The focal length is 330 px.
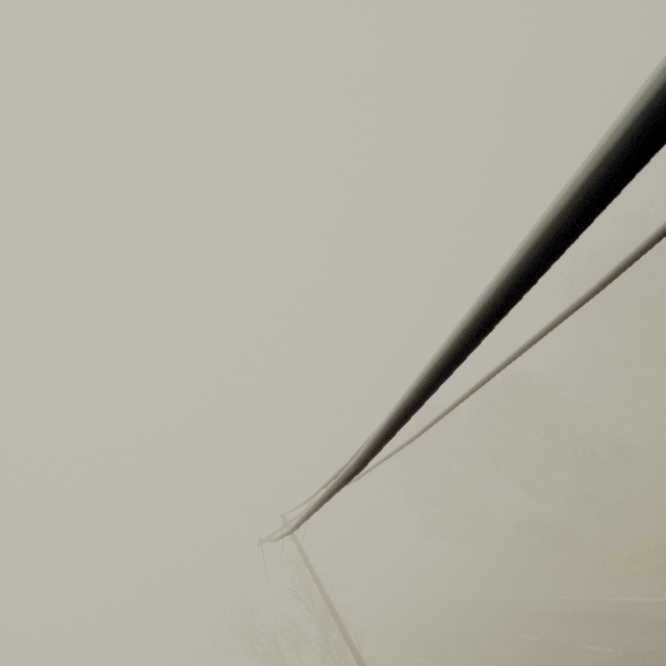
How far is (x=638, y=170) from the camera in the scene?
19.2 inches

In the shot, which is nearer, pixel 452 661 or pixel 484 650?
pixel 484 650

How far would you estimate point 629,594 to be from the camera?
17.7 m

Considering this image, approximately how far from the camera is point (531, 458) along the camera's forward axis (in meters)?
34.1

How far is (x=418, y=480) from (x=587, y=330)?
1231 inches

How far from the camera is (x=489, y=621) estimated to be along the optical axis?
23672 mm

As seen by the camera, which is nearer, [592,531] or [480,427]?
[592,531]

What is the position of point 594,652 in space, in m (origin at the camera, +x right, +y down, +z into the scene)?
(12.03, 14.71, 15.30)

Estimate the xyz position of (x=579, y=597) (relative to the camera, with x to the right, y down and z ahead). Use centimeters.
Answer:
(1475, 1587, 1995)

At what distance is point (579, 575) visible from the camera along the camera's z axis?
2223 cm

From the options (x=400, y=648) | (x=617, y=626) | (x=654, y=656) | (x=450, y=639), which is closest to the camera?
(x=654, y=656)

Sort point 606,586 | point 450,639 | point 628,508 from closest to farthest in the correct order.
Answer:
point 606,586 < point 450,639 < point 628,508

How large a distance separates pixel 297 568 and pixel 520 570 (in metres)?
20.8

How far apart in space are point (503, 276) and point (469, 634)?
3307cm

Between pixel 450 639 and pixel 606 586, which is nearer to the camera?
pixel 606 586

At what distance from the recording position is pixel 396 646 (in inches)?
1189
